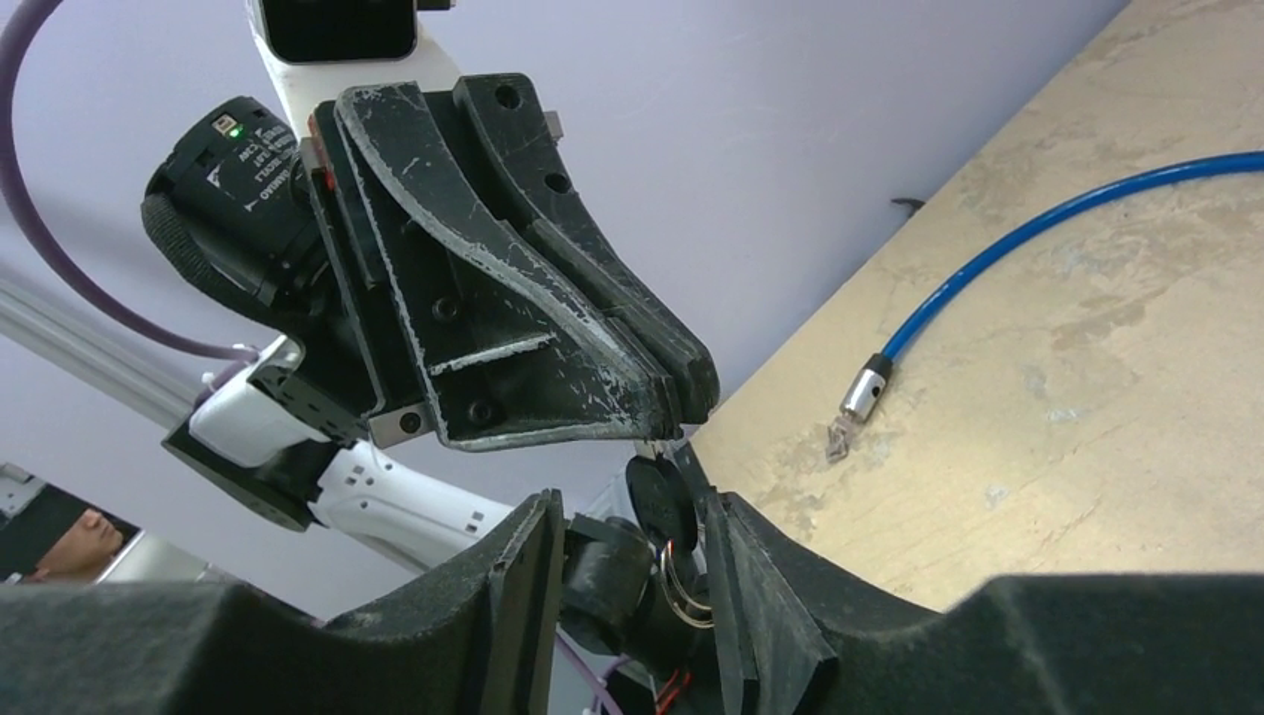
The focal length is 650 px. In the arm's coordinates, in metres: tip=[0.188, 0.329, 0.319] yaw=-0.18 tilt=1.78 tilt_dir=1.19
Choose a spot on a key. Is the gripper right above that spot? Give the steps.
Key: at (656, 499)
Going straight down, the gripper lands at: (635, 480)
Error right in the picture ~ -0.001 m
Error up in the picture ~ 0.000 m
Picture right, in the arm's axes = (cos(yaw), sin(yaw)) = (cos(-0.18), sin(-0.18)) = (0.984, -0.179)
Picture up, in the arm's axes = (-sin(yaw), cos(yaw)) = (0.179, 0.984)
Move = error right * picture right + error up * picture up = -0.001 * (0.984, -0.179) + 0.000 * (0.179, 0.984) = (-0.001, 0.000) m
Target = tip + move = (0.188, 0.329) + (-0.001, 0.000) = (0.187, 0.329) m
Length of the move = sqrt((-0.001)**2 + 0.000**2) = 0.001 m
Lined up (within 0.02 m)? 0.001 < 0.02, so yes
